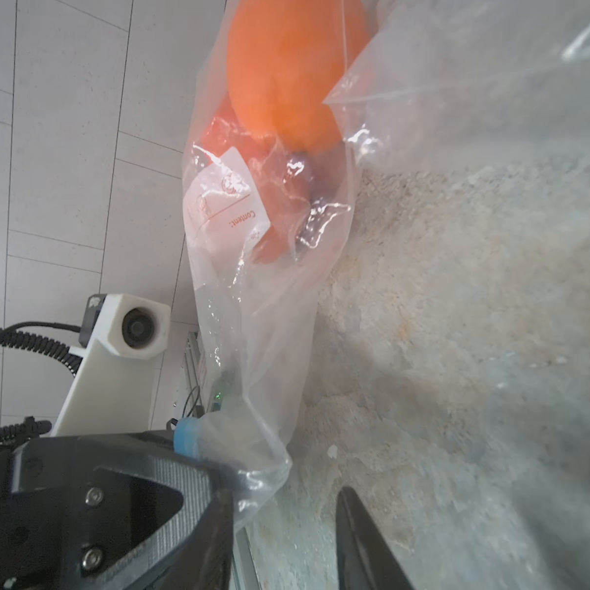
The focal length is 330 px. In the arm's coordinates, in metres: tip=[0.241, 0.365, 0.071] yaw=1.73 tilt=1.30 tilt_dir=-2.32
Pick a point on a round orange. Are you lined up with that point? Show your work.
Round orange: at (289, 56)
Going straight down, the gripper lands at: (440, 489)
Gap right in the picture ≈ 0.014 m (as if seen from straight overhead; perspective puts the point's pixel left of the landing spot)
Gap up in the picture ≈ 0.157 m
Picture right, in the arm's axes = (cos(yaw), sin(yaw)) = (cos(1.73), sin(1.73)) = (-0.159, 0.987)
Picture up, in the arm's axes = (-sin(yaw), cos(yaw)) = (-0.987, -0.159)
Move = gap right × picture right + gap up × picture up = 0.014 × (-0.159, 0.987) + 0.157 × (-0.987, -0.159) = (-0.157, -0.011) m
New position = tip + move = (0.241, 0.365) + (-0.157, -0.011) = (0.084, 0.354) m
Distance to move = √((-0.157)² + (-0.011)²) = 0.157 m
Lined up (within 0.02 m)? 0.157 ≥ 0.02, so no
